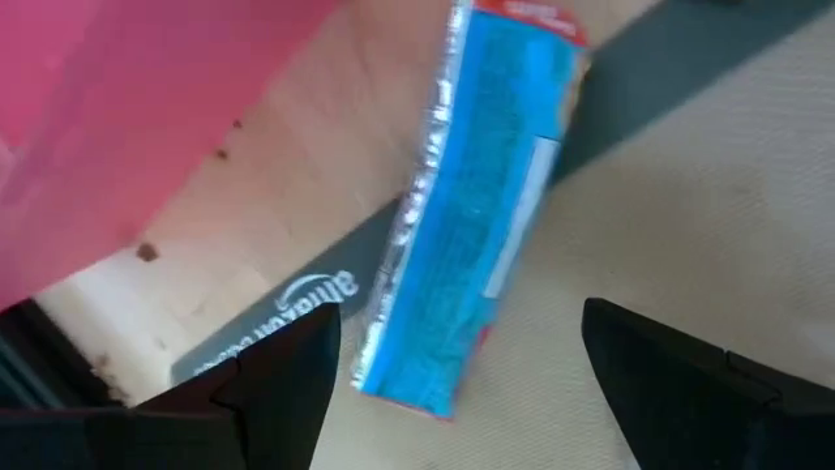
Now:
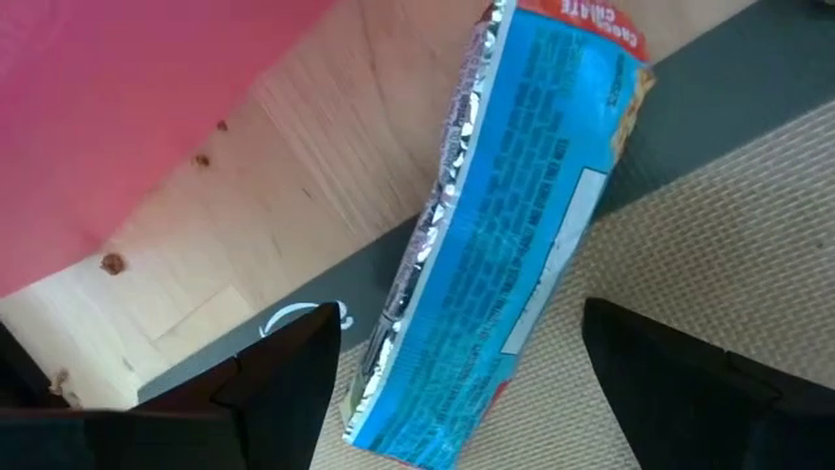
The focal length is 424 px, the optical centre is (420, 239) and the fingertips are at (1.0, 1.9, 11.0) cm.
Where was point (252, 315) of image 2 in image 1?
[269, 290]
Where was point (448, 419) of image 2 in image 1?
[441, 359]
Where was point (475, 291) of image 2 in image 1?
[455, 245]
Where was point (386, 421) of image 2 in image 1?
[390, 365]
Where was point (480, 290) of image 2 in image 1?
[459, 244]
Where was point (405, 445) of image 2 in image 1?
[407, 387]
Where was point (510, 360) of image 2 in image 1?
[491, 304]
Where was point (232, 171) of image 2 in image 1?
[248, 163]
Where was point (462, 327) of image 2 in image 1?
[446, 276]
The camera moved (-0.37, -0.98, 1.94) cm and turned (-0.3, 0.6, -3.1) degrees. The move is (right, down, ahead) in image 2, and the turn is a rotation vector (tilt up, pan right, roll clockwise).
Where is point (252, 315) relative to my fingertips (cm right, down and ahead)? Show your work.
Match in image 1: (269, 290)
Lens distortion: small
With the camera's turn undone = (269, 290) rotated by (0.3, -0.6, 3.1) degrees = (262, 280)
Disparity in y = 280 − 315 = -35 px
Pixels from centre = 280 − 239 = 41 px
Depth = (focal length × move down − pixels from centre × move ahead) / disparity = (424 × (-0.98) − 41 × 1.94) / (-35) = (-415.52 − 79.54) / (-35) = -495.06 / (-35) = 14.1 cm
Right of the camera = (x − centre x) × depth / focal length = (252 − 420) × 14.1 / 424 = -5.6 cm
Down from the camera = (y − centre y) × depth / focal length = (315 − 239) × 14.1 / 424 = 2.5 cm
Offset = (right, down, depth) − fingertips = (-5.6, 2.5, 14.1) − (1.0, 1.9, 11.0) = (-6.6, 0.6, 3.1) cm
Would closing now pinch that exact spot? no
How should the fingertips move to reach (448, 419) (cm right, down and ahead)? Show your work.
Match in image 1: (441, 359)
Lens distortion: small
With the camera's turn undone = (441, 359) rotated by (0.3, -0.6, 3.1) degrees = (430, 357)
Disparity in y = 357 − 419 = -62 px
Pixels from centre = 357 − 239 = 118 px
Depth = (focal length × move down − pixels from centre × move ahead) / disparity = (424 × (-0.98) − 118 × 1.94) / (-62) = (-415.52 − 228.92) / (-62) = -644.44 / (-62) = 10.4 cm
Right of the camera = (x − centre x) × depth / focal length = (448 − 420) × 10.4 / 424 = 0.7 cm
Down from the camera = (y − centre y) × depth / focal length = (419 − 239) × 10.4 / 424 = 4.4 cm
Offset = (right, down, depth) − fingertips = (0.7, 4.4, 10.4) − (1.0, 1.9, 11.0) = (-0.3, 2.5, -0.6) cm
Would closing now pinch that exact spot? no
